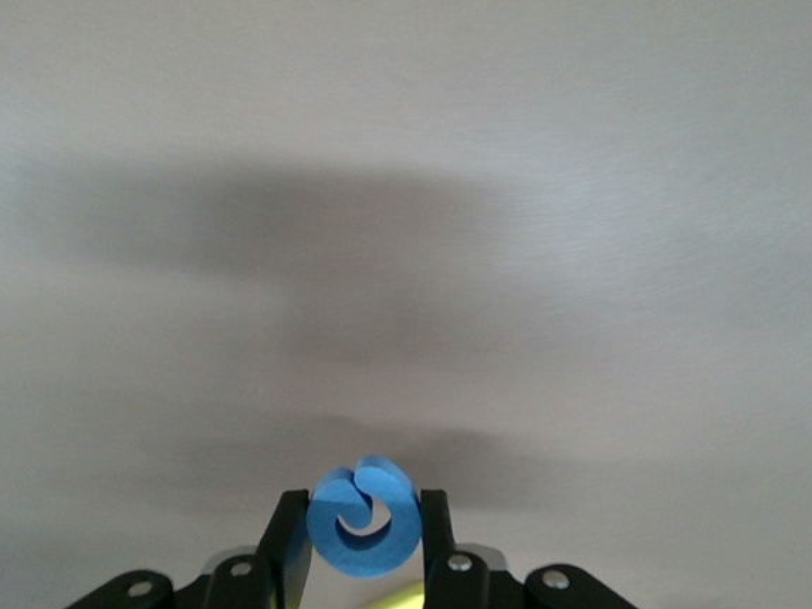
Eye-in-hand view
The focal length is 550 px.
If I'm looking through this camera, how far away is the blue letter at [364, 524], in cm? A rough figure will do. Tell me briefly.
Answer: Looking through the camera, the blue letter at [364, 524] is about 14cm away.
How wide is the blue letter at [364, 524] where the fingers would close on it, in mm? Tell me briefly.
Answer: To grasp the blue letter at [364, 524], the gripper must open about 31mm.
